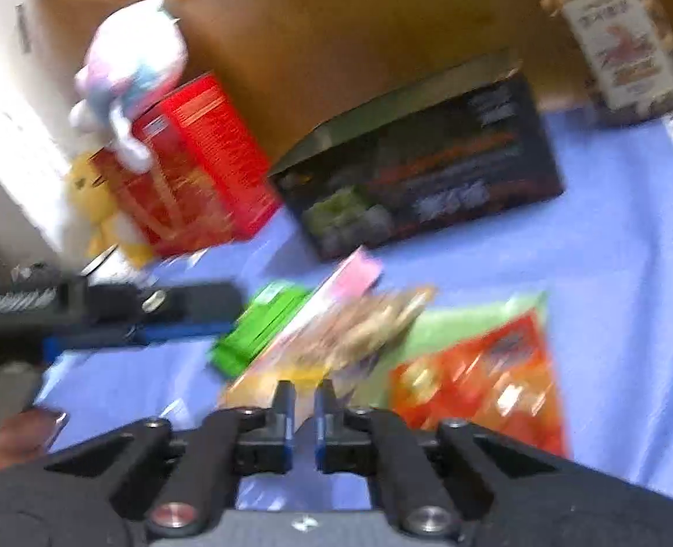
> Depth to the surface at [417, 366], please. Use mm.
Roughly 167 mm.
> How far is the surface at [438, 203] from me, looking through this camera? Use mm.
The surface at [438, 203] sits about 279 mm away.
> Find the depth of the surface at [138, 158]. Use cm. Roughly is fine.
Around 44 cm.
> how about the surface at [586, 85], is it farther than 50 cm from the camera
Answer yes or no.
No.
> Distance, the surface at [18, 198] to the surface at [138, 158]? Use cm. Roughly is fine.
Roughly 45 cm in a straight line.
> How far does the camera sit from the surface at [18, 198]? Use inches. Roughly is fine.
26 in from the camera.
